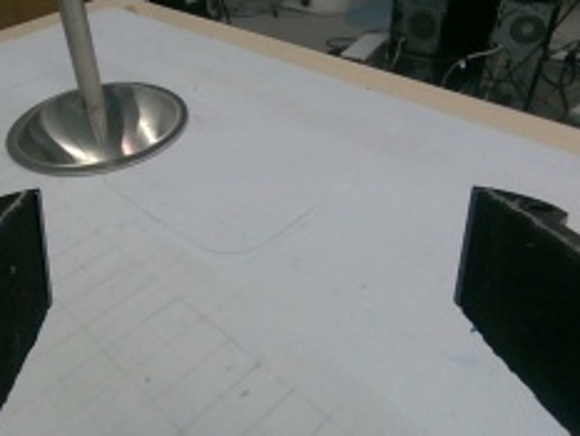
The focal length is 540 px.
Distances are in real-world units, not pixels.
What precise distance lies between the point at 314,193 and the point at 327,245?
50mm

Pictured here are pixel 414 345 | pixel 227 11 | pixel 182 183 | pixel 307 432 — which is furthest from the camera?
pixel 227 11

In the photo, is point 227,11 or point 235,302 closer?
point 235,302

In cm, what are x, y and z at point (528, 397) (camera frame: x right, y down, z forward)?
(9.6, 7.3, 24.4)

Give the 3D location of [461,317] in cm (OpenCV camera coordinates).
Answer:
(8.0, 4.7, 27.6)

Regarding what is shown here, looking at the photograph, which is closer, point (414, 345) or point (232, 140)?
point (414, 345)

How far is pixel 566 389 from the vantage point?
8.3 centimetres

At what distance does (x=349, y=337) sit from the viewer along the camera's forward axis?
264 mm

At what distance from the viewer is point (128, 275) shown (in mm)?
291

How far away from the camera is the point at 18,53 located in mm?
546

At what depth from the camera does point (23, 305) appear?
82 millimetres

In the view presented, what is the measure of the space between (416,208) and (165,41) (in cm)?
35.4

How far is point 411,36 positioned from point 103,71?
1.32 meters

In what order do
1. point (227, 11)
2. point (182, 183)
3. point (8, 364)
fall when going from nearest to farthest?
point (8, 364)
point (182, 183)
point (227, 11)

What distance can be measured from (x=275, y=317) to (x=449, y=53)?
1568 mm

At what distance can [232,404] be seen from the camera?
23.3cm

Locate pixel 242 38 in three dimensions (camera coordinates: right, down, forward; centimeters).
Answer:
(-5.0, -18.9, 56.3)

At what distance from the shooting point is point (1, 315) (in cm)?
7.4

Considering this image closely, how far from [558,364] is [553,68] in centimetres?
197.6

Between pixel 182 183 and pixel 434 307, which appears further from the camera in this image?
pixel 182 183

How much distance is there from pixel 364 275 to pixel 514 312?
204 millimetres

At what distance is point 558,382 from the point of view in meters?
0.08

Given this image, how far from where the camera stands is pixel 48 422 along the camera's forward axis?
221 millimetres
